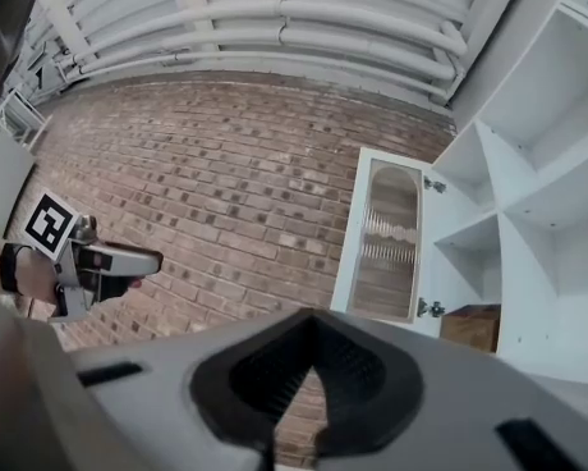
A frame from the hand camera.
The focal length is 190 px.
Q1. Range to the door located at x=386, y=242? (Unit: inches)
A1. 22.4

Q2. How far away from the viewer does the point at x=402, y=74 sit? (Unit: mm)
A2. 771

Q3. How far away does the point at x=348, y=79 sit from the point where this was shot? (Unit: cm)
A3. 96.5

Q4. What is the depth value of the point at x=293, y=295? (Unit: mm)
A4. 668

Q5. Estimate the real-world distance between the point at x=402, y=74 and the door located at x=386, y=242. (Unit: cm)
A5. 100.5

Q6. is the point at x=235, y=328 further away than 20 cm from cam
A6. no

